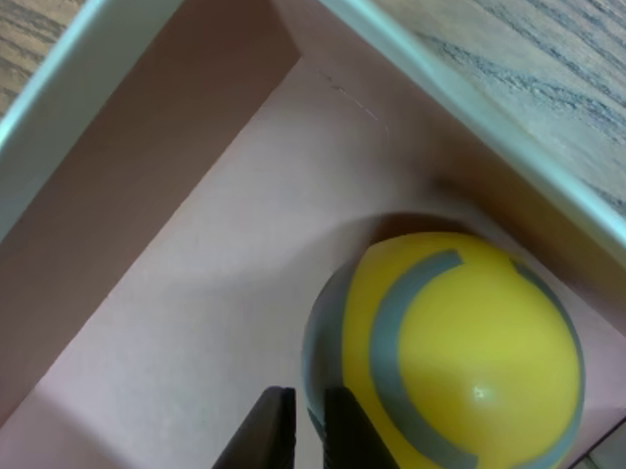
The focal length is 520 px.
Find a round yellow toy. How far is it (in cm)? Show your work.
Location: (441, 332)
Endpoints: (331, 277), (565, 452)
Span in pixels = sqrt((565 - 331)**2 + (452 - 277)**2) = 292 px
Real span ~ 5.7 cm
Depth = focal length * real span / span in pixels = 520 * 5.7 / 292 = 10.2 cm
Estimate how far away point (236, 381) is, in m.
0.154
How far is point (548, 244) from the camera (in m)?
0.114
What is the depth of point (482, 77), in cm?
13.4
